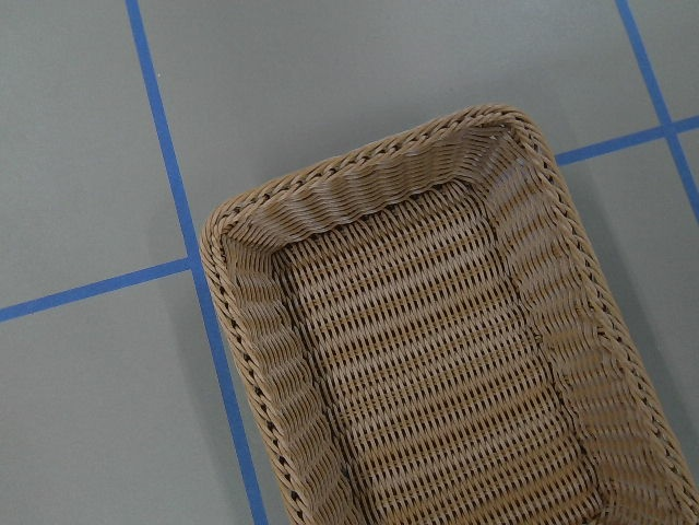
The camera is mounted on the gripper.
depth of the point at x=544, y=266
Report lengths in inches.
Somewhere near 14 inches.
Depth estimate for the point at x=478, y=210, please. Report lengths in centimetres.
Somewhere near 40 centimetres.
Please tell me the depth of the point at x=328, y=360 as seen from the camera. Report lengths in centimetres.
About 38 centimetres from the camera.
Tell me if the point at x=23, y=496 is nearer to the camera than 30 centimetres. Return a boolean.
false
